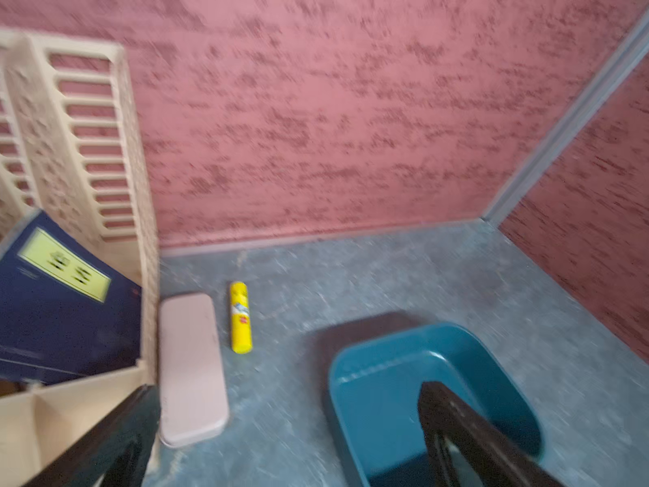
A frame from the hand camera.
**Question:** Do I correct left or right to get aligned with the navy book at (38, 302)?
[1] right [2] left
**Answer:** 2

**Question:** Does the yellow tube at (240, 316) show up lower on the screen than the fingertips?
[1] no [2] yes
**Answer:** 1

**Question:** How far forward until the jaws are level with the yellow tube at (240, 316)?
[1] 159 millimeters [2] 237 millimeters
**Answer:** 2

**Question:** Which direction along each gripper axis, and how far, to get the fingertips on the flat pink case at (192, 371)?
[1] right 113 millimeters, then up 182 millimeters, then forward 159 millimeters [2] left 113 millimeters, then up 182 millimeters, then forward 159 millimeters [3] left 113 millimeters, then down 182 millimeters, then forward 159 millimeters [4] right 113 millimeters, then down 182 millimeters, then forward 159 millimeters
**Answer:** 3

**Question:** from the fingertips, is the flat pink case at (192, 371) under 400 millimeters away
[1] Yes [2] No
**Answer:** 1

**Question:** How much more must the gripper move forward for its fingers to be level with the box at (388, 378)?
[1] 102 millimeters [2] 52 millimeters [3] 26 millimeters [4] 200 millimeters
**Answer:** 4

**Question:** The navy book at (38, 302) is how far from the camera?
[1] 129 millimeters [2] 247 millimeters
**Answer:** 2

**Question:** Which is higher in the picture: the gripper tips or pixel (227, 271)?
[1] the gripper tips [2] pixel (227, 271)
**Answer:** 2

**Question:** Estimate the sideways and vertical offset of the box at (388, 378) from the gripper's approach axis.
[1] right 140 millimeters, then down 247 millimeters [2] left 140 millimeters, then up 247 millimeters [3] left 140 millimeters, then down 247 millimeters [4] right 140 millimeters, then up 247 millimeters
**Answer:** 1

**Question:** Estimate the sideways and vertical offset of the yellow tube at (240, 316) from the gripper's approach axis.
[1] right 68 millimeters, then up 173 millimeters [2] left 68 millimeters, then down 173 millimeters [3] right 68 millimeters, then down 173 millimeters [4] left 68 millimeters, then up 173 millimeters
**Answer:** 2

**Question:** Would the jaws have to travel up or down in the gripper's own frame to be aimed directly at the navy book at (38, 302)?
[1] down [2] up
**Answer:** 1

